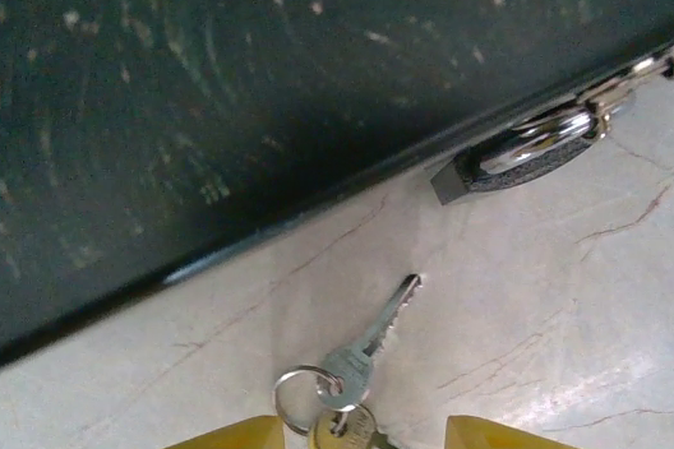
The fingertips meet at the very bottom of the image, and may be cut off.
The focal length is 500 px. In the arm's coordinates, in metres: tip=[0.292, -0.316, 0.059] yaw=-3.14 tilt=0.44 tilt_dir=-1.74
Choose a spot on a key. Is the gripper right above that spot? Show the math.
Key: at (350, 362)
Spot straight below the gripper: (353, 386)
Offset right in the picture ≈ 0.000 m
Offset up in the picture ≈ 0.005 m
Picture right, in the arm's axes = (cos(yaw), sin(yaw)) = (cos(-3.14), sin(-3.14)) = (-1.000, -0.002)
Picture up, in the arm's axes = (-sin(yaw), cos(yaw)) = (0.002, -1.000)
Move = offset right * picture right + offset up * picture up = 0.000 * (-1.000, -0.002) + 0.005 * (0.002, -1.000) = (0.000, -0.005) m
Target = tip + move = (0.292, -0.316) + (0.000, -0.005) = (0.292, -0.321) m
Distance to move = sqrt(0.000^2 + (-0.005)^2) = 0.005 m
Lined up (within 0.02 m)? 0.005 < 0.02, so yes
